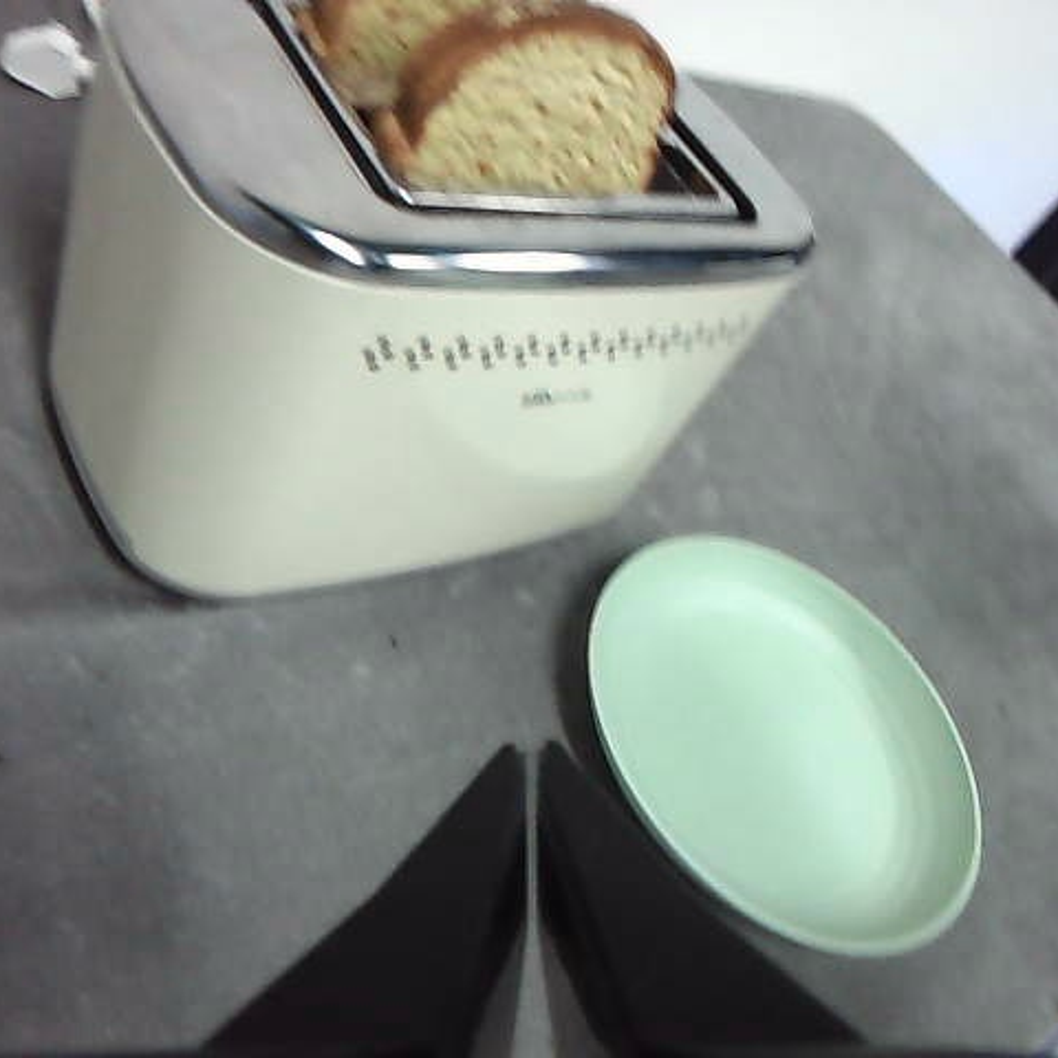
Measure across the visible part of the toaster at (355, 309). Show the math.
Physical span: about 26.1 cm
Edge pixels: (57, 278), (741, 351)
Span in the image = sqrt((741 - 57)^2 + (351 - 278)^2) = 688 px
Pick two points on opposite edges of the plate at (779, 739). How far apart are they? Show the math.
Physical span: about 20.3 cm
Edge pixels: (611, 574), (956, 918)
Span in the image = sqrt((956 - 611)^2 + (918 - 574)^2) = 487 px
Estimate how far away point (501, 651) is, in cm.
43.6
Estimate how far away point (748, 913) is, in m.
0.376
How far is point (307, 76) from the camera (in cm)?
30.3
